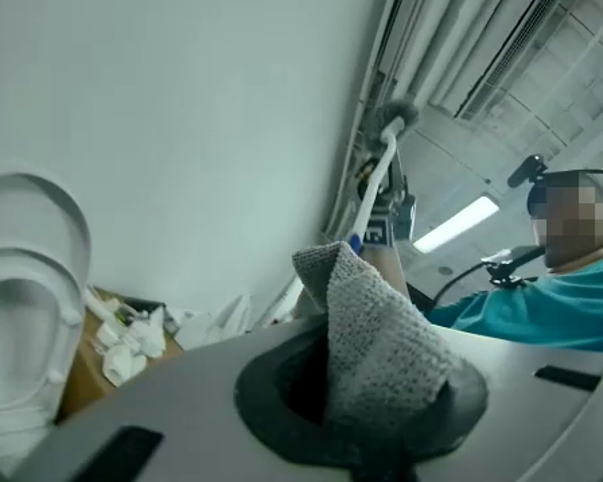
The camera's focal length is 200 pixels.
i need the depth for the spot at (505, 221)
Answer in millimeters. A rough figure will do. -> 1350 mm.
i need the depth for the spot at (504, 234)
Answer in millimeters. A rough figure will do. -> 1454 mm.
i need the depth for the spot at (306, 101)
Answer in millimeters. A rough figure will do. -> 1015 mm.
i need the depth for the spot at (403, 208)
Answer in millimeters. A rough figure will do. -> 343 mm.
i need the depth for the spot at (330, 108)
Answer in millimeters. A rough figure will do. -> 1246 mm.
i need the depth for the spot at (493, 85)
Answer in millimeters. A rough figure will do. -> 653 mm.
